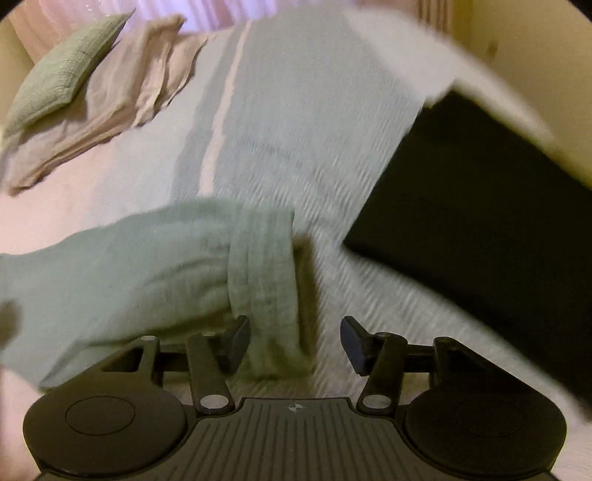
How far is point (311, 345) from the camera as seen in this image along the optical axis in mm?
256

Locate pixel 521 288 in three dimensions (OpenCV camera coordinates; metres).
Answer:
(0.225, 0.035, 0.197)

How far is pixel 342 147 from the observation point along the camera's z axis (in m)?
0.39

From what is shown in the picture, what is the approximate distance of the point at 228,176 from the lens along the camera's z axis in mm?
404

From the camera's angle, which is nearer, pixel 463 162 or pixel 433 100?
pixel 463 162

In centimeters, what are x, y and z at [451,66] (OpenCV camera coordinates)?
(37.1, -42.4, 44.9)

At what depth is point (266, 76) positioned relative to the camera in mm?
556

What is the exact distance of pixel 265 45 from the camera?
2.193 feet

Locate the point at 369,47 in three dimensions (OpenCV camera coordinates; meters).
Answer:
(0.203, -0.518, 0.544)

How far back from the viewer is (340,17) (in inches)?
28.11

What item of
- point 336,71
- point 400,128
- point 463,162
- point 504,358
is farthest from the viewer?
point 336,71

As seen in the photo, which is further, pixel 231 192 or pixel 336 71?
pixel 336 71

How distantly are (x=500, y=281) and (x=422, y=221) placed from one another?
10.6cm

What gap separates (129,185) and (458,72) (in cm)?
74.1

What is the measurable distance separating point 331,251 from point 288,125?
254mm

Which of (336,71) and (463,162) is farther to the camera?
(336,71)

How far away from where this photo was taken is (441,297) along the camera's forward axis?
24.1 centimetres

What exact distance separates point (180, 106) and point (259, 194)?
1.336 ft

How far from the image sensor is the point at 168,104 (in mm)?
583

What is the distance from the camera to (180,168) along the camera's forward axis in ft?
1.47

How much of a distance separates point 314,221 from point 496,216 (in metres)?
0.22

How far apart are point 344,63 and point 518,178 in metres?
0.46

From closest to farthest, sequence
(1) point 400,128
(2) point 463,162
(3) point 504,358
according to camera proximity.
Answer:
(3) point 504,358 → (2) point 463,162 → (1) point 400,128
